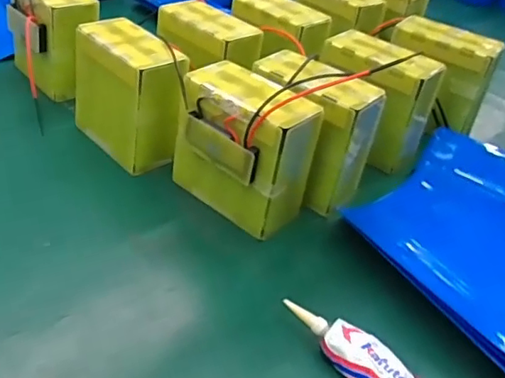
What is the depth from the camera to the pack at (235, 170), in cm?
61.7
